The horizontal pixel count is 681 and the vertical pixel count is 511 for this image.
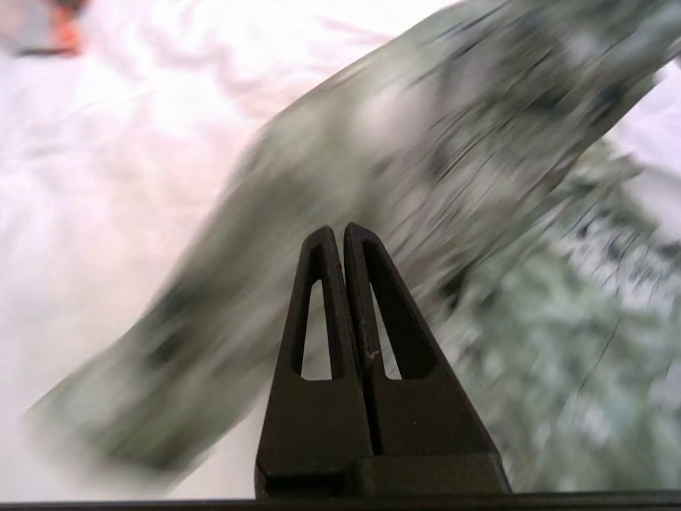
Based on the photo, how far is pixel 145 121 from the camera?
21.73 inches

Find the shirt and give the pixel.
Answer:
[412,155]

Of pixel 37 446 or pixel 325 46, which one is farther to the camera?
pixel 325 46

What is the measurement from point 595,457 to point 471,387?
0.375 feet

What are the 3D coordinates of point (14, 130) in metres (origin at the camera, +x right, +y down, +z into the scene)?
(-0.413, -0.159, 0.542)

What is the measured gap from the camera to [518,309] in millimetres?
468

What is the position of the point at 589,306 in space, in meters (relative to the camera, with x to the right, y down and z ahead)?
(0.243, 0.050, 0.473)

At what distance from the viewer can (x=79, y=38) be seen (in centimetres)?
61.6

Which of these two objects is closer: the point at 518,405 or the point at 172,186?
the point at 518,405

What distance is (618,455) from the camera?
1.349ft

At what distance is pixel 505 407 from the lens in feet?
1.392

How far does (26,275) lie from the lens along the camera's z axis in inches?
18.43

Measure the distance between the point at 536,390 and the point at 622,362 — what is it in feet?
0.285

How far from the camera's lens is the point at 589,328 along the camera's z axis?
0.462 meters

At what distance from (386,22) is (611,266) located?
44.0cm

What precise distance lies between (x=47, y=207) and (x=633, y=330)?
2.065ft

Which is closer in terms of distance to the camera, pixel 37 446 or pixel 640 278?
pixel 37 446

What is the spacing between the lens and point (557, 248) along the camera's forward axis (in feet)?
1.659
